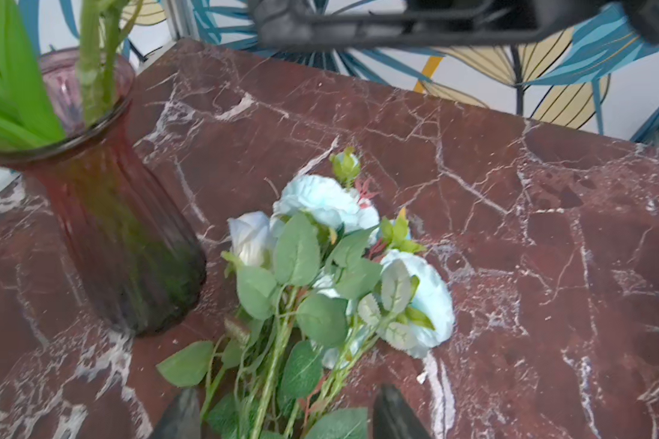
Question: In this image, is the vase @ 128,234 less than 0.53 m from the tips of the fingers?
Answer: Yes

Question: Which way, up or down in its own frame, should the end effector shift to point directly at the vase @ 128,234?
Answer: Down

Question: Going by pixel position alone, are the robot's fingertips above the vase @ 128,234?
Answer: No

